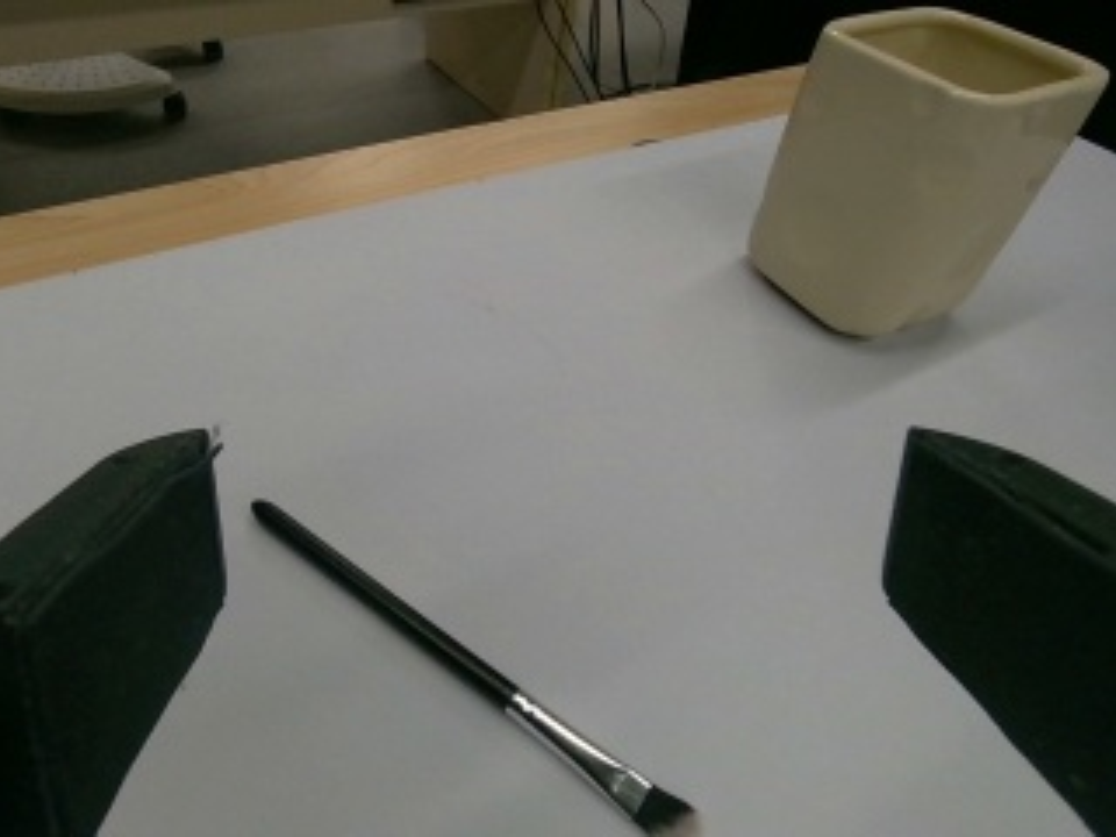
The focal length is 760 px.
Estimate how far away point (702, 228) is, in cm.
38.3
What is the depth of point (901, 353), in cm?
32.2
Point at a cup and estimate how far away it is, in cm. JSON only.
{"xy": [922, 165], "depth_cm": 26.6}
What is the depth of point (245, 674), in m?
0.207
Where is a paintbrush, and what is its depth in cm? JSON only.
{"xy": [469, 660], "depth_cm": 21.0}
